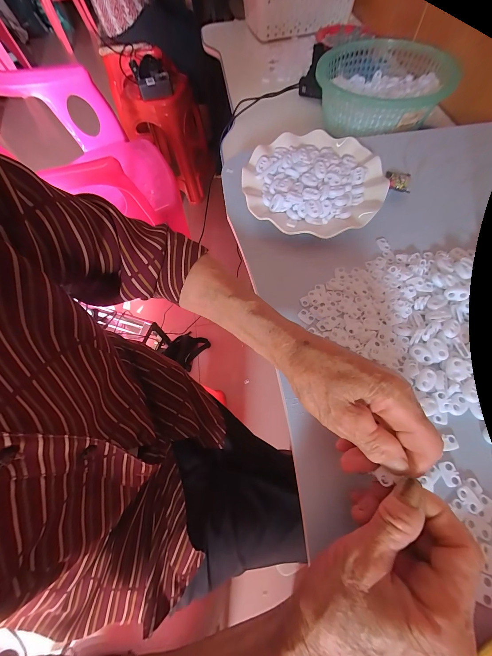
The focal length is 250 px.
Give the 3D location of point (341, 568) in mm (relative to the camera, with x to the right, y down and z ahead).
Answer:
(55, 139, 147)

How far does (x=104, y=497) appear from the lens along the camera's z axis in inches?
10.11

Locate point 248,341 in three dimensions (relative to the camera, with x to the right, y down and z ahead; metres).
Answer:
(0.002, 0.012, 0.228)

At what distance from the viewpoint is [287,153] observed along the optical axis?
1.140 ft

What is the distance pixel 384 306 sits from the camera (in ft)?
0.894

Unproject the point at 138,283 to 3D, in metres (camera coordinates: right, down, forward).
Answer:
(-0.109, -0.046, 0.257)

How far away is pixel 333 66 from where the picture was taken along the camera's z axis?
47.8 centimetres

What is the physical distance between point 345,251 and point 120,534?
1.405 ft

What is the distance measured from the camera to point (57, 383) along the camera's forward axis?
209mm

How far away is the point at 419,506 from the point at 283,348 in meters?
0.124

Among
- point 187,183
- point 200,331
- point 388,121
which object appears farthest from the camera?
point 187,183

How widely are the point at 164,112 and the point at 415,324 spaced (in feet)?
4.470

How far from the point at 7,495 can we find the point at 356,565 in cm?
22.3

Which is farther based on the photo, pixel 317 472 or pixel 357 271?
pixel 357 271

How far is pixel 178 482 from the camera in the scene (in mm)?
330

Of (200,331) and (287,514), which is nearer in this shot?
(287,514)

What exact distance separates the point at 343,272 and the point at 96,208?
262 mm

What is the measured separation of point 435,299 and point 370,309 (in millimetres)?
68

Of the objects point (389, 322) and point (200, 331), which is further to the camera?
point (200, 331)

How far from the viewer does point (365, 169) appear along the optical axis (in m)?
0.331

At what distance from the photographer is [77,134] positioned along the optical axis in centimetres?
95.1

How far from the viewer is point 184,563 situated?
287 millimetres

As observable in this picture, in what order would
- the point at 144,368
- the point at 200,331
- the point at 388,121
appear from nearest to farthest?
the point at 144,368, the point at 388,121, the point at 200,331
